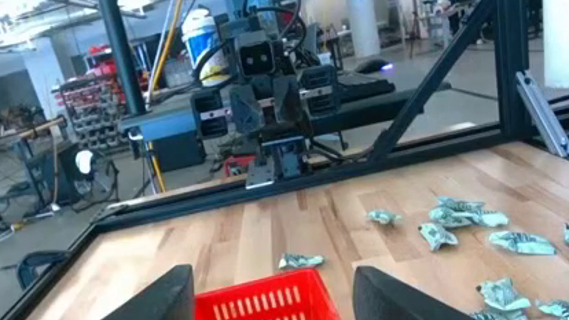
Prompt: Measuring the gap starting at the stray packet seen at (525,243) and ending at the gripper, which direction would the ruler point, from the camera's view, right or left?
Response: left

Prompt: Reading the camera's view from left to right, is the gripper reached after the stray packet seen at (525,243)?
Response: no

